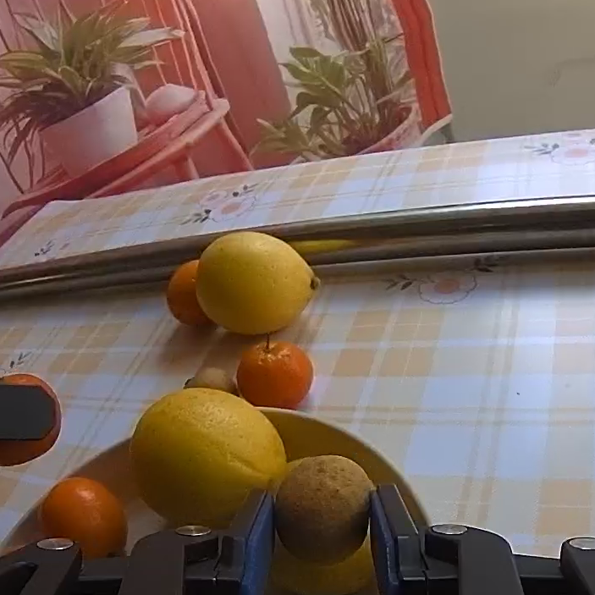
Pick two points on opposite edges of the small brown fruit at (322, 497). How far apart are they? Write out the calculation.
Physical size ≈ 2.4 cm
Opposite edges: (314, 562), (328, 456)
Apparent size = sqrt((328 - 314)^2 + (562 - 456)^2) = 107 px
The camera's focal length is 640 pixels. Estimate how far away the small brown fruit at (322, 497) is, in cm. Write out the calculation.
Distance = focal length * physical size / apparent size = 640 * 2.4 / 107 = 14.4 cm
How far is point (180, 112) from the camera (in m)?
0.861
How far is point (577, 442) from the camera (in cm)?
23.1
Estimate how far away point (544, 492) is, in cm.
21.9
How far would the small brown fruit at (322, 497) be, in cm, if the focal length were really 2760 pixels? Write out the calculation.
Distance = focal length * physical size / apparent size = 2760 * 2.4 / 107 = 61.9 cm
